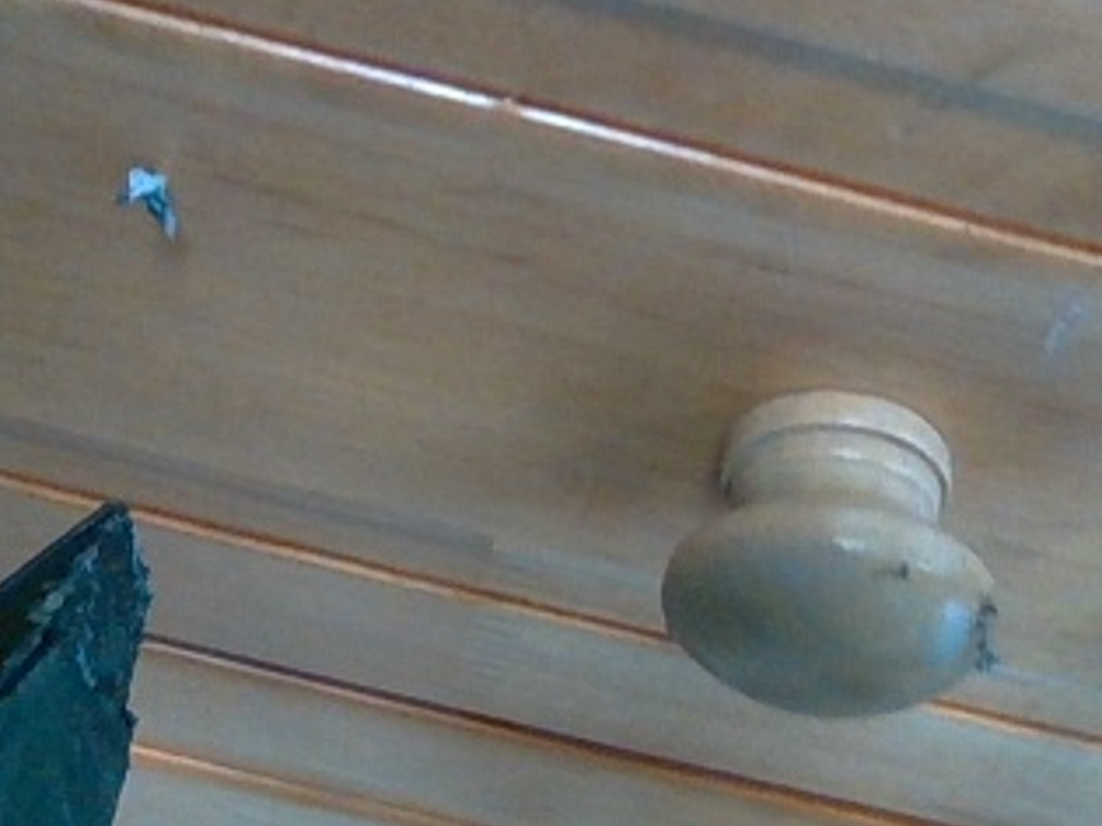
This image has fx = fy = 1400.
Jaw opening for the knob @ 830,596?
2.2 cm
